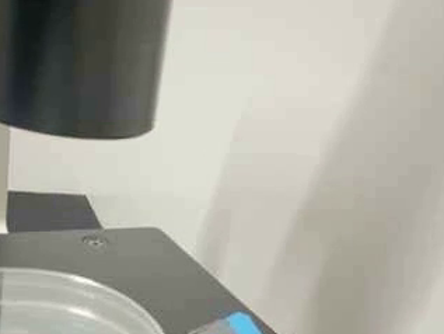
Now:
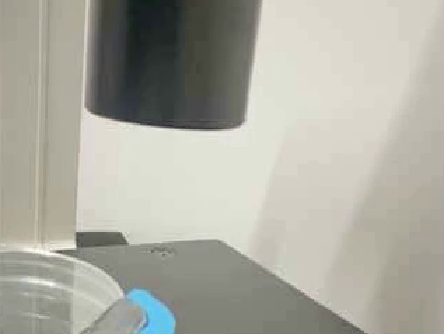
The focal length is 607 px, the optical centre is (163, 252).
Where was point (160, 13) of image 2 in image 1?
moved
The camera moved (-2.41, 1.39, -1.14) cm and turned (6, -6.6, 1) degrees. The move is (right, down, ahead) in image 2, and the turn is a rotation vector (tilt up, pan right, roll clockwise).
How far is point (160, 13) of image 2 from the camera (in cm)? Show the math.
Same point in image 1: it moved, so can't triangulate
Depth by eye ≈ 14.4 cm
